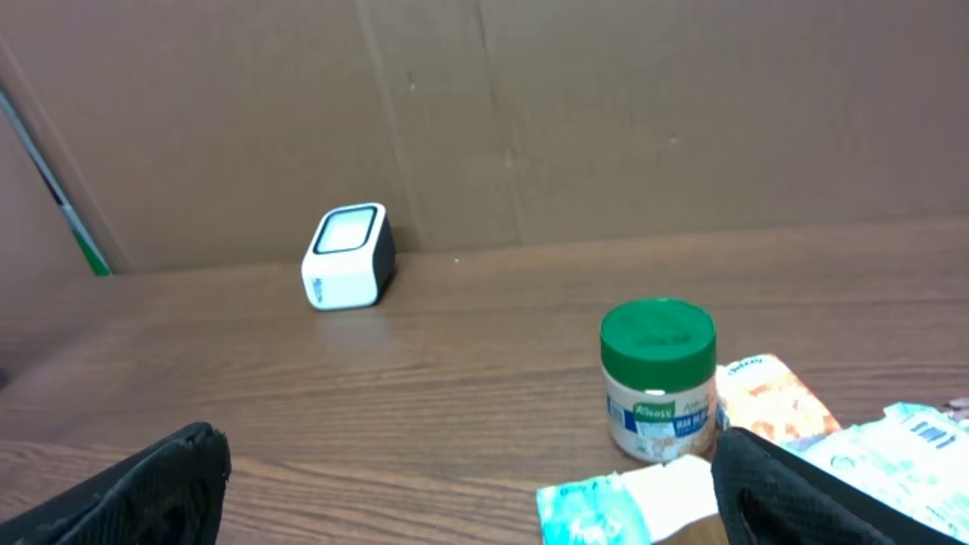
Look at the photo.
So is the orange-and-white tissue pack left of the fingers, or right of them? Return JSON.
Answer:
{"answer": "right"}
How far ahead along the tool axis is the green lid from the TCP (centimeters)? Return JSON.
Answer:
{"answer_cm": 17.0}
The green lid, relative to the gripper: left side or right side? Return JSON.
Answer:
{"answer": "right"}
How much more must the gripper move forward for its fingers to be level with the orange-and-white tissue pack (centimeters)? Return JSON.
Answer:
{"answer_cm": 16.5}
